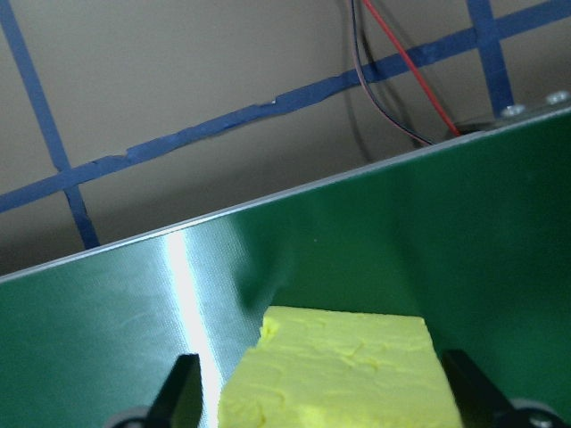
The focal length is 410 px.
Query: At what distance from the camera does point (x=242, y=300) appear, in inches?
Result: 6.2 inches
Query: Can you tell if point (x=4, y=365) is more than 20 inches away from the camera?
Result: no
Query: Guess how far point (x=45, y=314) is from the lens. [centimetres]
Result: 17.0 centimetres
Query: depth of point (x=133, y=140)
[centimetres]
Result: 22.8 centimetres
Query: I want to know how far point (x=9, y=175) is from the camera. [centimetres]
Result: 24.3 centimetres
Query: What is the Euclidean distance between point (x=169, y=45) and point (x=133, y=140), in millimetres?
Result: 54 millimetres
